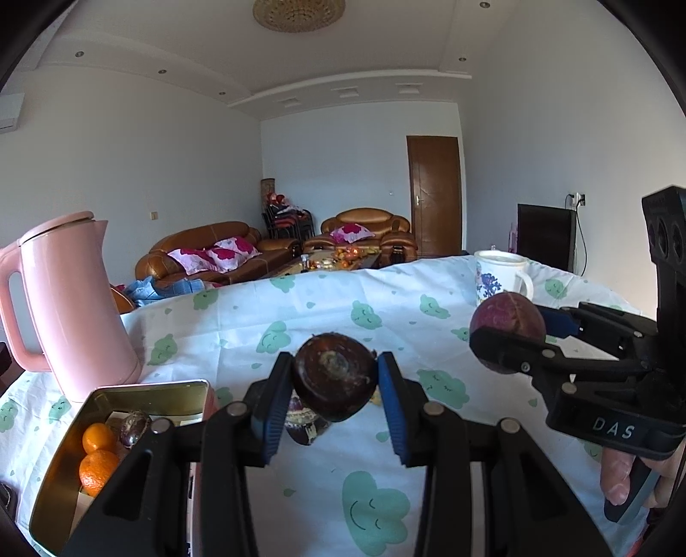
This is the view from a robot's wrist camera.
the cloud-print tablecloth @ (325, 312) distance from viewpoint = 41.2 cm.
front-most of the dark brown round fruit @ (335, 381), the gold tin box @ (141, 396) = The dark brown round fruit.
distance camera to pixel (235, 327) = 37.0 cm.
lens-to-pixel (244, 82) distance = 263.0 cm.
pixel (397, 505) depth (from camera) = 12.9 cm.
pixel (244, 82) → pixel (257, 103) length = 69.1 cm.
